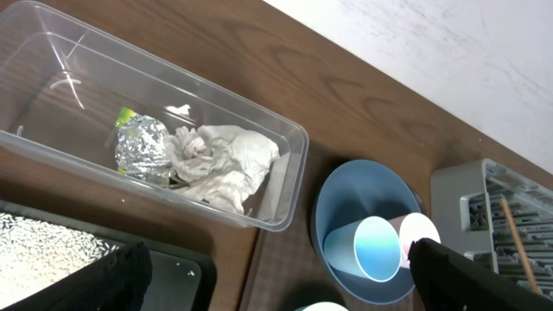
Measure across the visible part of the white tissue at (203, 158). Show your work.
Physical size ≈ 13.4 cm
Edge pixels: (165, 145), (263, 178)
Size in the image = √((263 - 165)² + (178 - 145)²) = 103 px
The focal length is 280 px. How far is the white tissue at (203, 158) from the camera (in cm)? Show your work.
Distance from the camera = focal length × physical size / size in the image = 280 × 13.4 / 103 = 36.4 cm
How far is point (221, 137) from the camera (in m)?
0.367
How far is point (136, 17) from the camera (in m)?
0.411
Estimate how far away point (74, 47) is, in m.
0.305
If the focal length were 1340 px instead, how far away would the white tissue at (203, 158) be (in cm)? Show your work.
Distance from the camera = focal length × physical size / size in the image = 1340 × 13.4 / 103 = 174.3 cm
